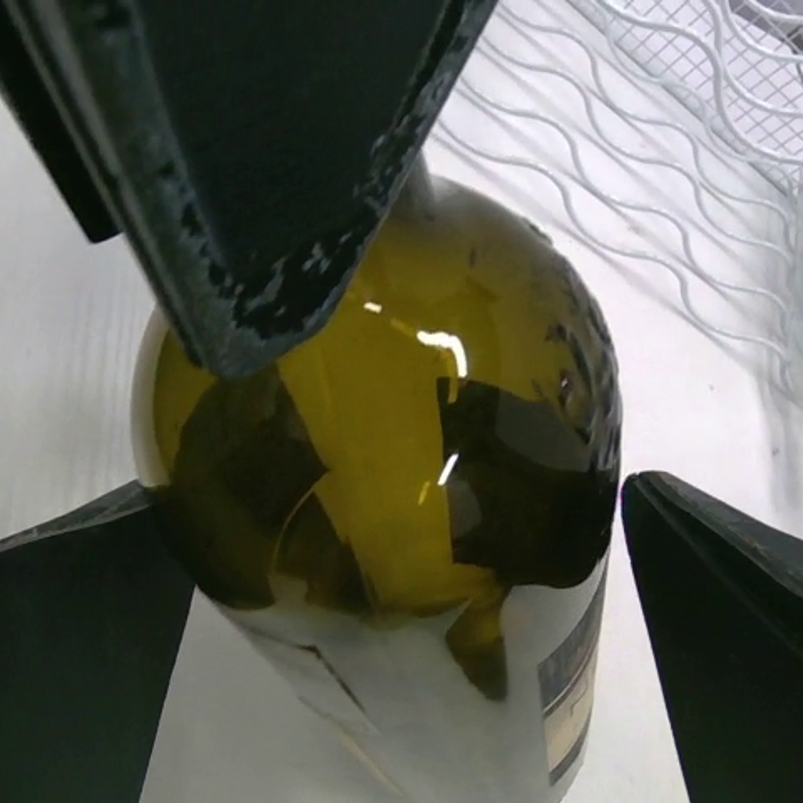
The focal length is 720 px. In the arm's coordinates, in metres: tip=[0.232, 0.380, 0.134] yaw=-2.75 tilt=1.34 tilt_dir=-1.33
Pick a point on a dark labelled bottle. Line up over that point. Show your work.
Dark labelled bottle: pixel (380, 477)
Where the gripper would land: (414, 486)
Offset right in the image ≈ -0.034 m
Offset up in the image ≈ -0.017 m
Image right, in the arm's axes = (cos(yaw), sin(yaw)) = (cos(-2.75), sin(-2.75)) = (-0.924, -0.382)
Image up, in the arm's axes = (-sin(yaw), cos(yaw)) = (0.382, -0.924)
Move = offset right * image right + offset up * image up = -0.034 * (-0.924, -0.382) + (-0.017) * (0.382, -0.924) = (0.025, 0.029) m
New position = tip + move = (0.232, 0.380) + (0.025, 0.029) = (0.257, 0.409) m
Length of the move = sqrt(0.025^2 + 0.029^2) = 0.038 m
Already lined up (within 0.02 m)? 0.038 >= 0.02, so no
